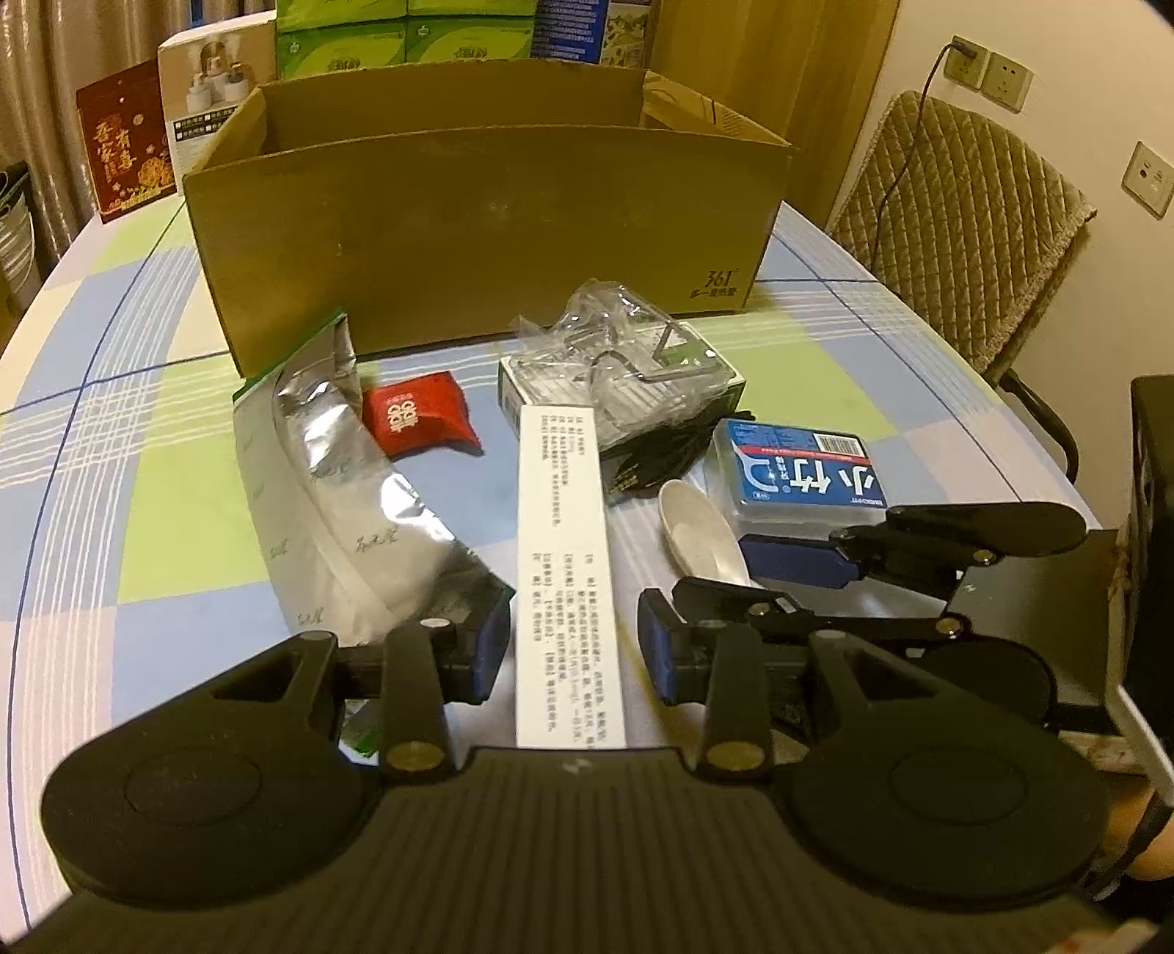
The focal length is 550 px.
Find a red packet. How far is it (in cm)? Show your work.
Position in the image: (419, 426)
Edges: (409, 379), (426, 450)
Apparent size = √((426 - 409)² + (450 - 379)²) = 73 px
Physical size ≈ 3.5 cm
Distance = focal length × physical size / apparent size = 550 × 3.5 / 73 = 26.4 cm
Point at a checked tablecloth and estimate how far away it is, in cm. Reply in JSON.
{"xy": [184, 456], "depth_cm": 23.6}
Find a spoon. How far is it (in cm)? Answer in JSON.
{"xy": [694, 525], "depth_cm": 22.4}
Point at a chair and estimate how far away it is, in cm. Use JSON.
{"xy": [954, 221], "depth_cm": 67.4}
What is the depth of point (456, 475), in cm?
25.2
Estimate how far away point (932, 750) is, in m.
0.052
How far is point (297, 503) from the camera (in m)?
0.171
